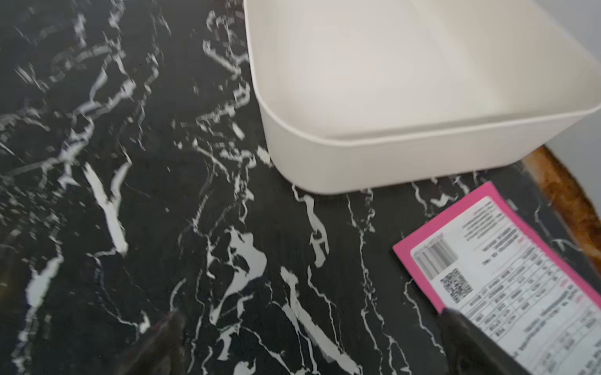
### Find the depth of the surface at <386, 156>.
The depth is 16.2cm.

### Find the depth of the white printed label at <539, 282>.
The depth is 18.4cm.

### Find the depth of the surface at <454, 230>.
The depth is 20.1cm.

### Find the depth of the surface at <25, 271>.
The depth is 18.1cm.

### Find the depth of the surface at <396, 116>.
The depth is 25.2cm.

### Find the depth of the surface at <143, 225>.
The depth is 19.7cm.

